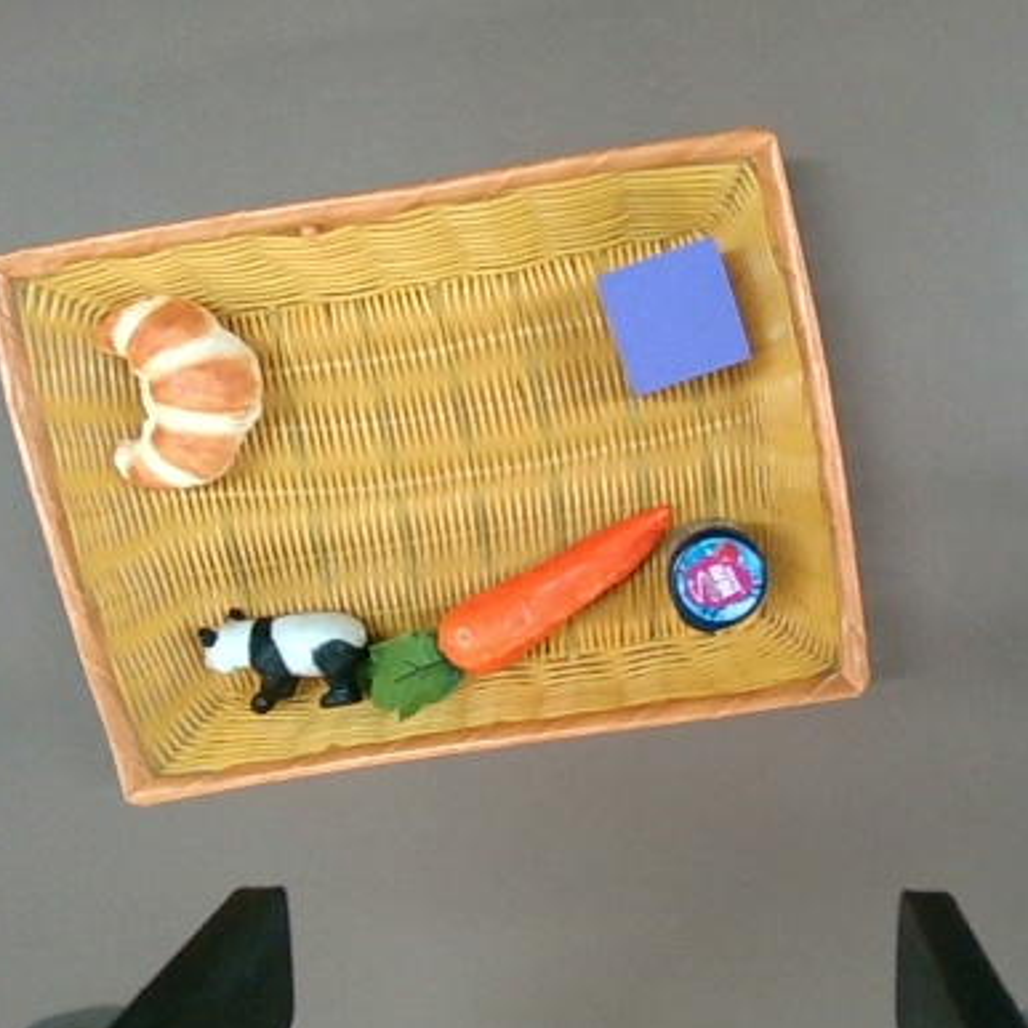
**Would the croissant survive a crop that discards the right half of the image?**
Yes

**Mirror this picture across its horizontal midline: is the croissant now right or left of centre?**
Left

